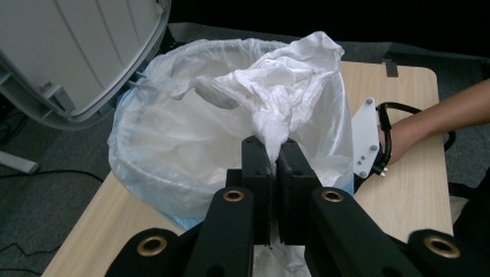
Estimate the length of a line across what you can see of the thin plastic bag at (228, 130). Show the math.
Actual size: about 21.6 cm
Edge pixels: (108, 144), (349, 117)
Size in the image = sqrt((349 - 108)^2 + (144 - 117)^2) = 243 px
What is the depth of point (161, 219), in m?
0.44
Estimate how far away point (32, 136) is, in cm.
160.5
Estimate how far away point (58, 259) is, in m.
0.43
